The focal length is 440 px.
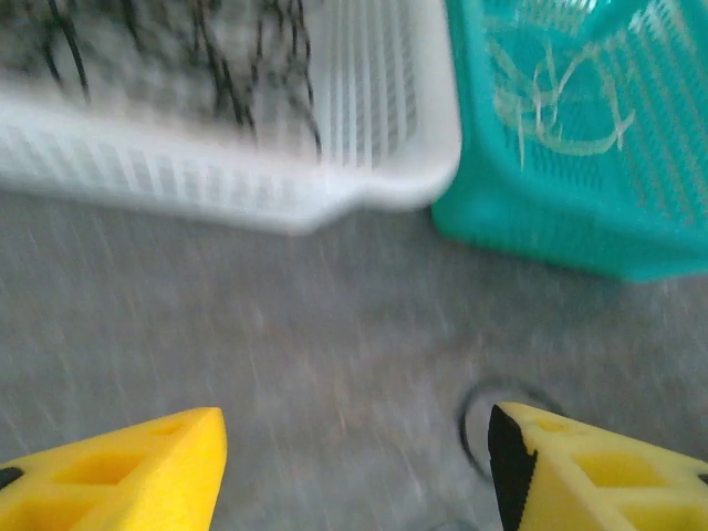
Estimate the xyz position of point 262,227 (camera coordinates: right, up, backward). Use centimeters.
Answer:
(-5.1, 2.3, -25.7)

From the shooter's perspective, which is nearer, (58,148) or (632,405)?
(58,148)

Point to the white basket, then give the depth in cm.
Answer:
(365, 188), 16.1 cm

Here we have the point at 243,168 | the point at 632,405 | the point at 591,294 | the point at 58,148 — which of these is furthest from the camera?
the point at 591,294

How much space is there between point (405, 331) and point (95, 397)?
164mm

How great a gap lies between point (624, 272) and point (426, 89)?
0.791 ft

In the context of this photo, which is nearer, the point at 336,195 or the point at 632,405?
the point at 336,195

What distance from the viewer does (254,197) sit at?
0.21 meters

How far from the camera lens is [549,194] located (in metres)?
0.20

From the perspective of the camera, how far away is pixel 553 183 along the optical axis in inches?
7.91

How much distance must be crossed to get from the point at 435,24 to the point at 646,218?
14.6 cm

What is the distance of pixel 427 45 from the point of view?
212mm

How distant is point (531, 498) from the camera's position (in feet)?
0.23

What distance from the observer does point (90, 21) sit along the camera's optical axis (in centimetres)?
25.8

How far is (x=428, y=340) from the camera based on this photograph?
0.868ft

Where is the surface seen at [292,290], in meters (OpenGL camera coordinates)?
(-0.032, -0.013, -0.247)

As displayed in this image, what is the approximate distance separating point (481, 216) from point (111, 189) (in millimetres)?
202

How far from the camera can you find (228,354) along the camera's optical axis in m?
0.22
